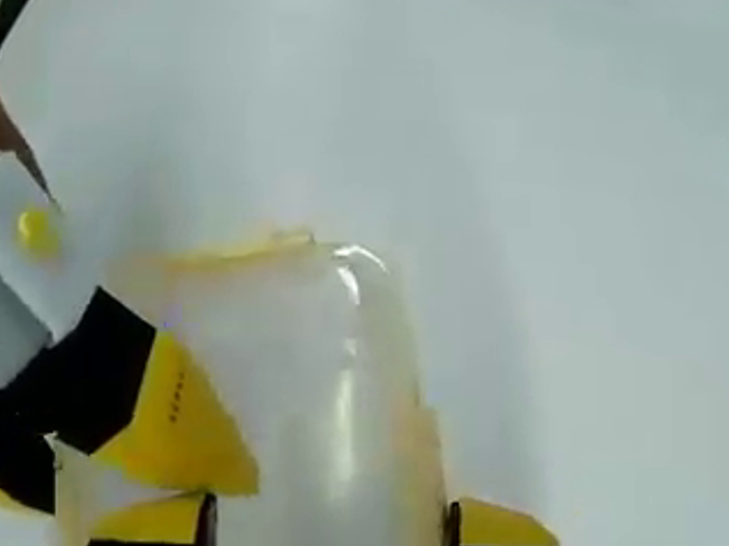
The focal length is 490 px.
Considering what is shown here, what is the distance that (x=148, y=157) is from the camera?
0.273 metres

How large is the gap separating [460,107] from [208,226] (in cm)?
15.7

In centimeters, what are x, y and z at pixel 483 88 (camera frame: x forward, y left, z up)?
(27.2, -7.3, 11.0)

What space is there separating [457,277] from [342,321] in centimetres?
5.7

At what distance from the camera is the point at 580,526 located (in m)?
0.171

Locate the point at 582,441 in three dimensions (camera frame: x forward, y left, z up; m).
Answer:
(0.187, -0.095, -0.072)

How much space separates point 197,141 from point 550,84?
221 millimetres

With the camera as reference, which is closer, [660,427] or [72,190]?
[660,427]

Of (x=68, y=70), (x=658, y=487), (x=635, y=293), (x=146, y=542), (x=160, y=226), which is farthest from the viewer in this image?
(x=68, y=70)

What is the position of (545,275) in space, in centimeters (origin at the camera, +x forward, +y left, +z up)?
(22.0, -8.6, -0.1)

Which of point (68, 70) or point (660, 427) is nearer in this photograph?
point (660, 427)

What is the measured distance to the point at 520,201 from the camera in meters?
0.237

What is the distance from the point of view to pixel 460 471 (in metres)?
0.187

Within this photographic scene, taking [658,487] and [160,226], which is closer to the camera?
[658,487]

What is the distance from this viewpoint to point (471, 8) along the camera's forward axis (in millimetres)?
307

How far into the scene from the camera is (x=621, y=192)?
0.235m

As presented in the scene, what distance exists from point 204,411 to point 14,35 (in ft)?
1.781

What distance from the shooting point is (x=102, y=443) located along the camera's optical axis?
8.0cm

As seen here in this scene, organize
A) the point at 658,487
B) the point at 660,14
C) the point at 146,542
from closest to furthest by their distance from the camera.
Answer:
the point at 146,542 < the point at 658,487 < the point at 660,14

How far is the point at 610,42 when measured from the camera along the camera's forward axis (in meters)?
0.286

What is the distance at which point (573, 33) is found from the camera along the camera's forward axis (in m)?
0.291

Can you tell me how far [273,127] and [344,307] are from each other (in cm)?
12.1

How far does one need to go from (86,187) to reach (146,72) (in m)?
0.105
